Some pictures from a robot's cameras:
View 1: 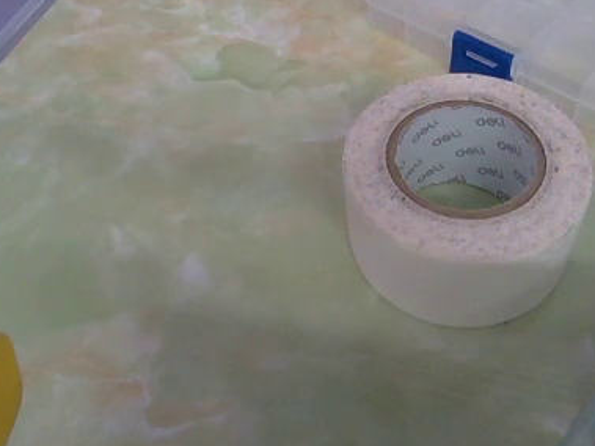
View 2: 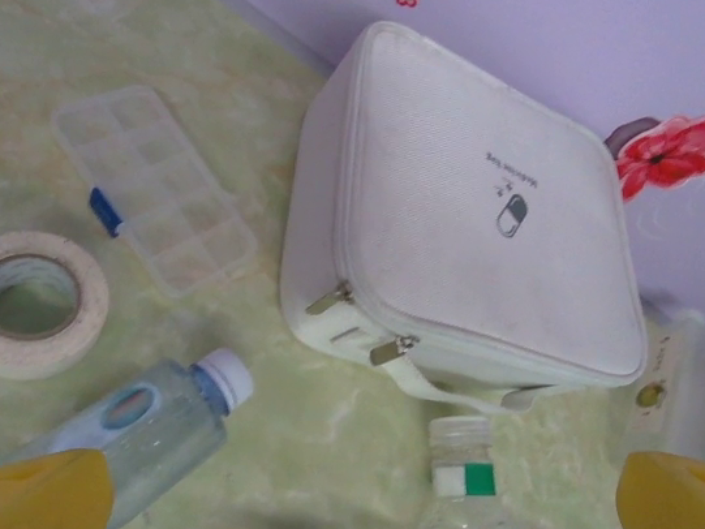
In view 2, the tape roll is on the left.
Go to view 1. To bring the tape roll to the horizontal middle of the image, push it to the left.
